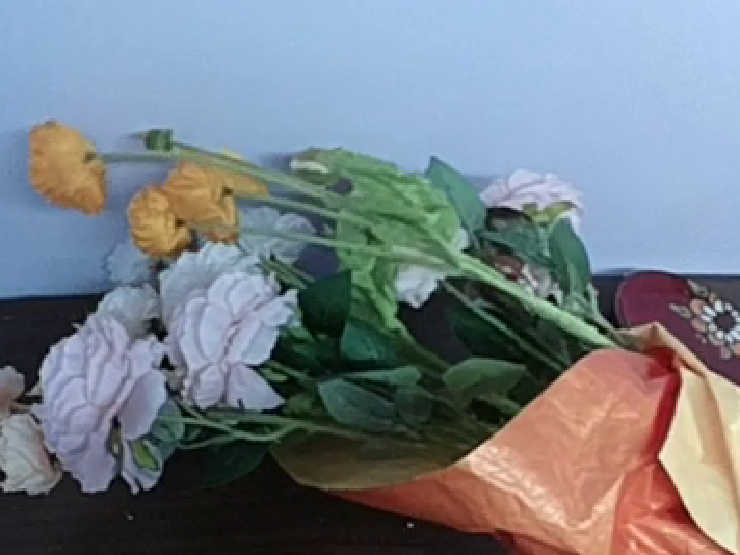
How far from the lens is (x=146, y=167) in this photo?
453 millimetres

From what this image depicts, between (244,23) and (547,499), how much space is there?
0.32m

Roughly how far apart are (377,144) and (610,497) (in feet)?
1.05

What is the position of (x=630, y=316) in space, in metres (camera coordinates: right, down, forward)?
(0.223, 0.031, 0.571)

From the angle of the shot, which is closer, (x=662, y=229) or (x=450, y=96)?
(x=450, y=96)

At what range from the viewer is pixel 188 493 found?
389 mm

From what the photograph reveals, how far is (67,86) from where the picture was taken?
401 millimetres

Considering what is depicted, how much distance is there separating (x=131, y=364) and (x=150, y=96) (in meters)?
0.21

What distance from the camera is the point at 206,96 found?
0.43 metres

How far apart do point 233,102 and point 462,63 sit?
155 mm

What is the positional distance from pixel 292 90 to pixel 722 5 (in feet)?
1.09

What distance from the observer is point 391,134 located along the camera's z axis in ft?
1.60

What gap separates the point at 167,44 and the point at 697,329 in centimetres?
49.4

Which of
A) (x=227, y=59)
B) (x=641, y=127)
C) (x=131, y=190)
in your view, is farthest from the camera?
(x=641, y=127)

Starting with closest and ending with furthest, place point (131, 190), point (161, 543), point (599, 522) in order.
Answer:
point (599, 522) < point (161, 543) < point (131, 190)

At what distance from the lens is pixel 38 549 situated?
13.43 inches

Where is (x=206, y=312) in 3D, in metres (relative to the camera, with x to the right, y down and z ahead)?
(-0.071, 0.015, 0.301)

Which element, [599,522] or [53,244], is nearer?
[599,522]

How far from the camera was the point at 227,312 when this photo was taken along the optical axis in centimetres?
30.3

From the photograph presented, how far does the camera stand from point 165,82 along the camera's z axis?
1.373ft

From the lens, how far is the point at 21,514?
0.35 metres

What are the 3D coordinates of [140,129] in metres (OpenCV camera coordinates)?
(-0.149, -0.098, 0.435)

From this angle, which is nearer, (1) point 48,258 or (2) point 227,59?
(2) point 227,59
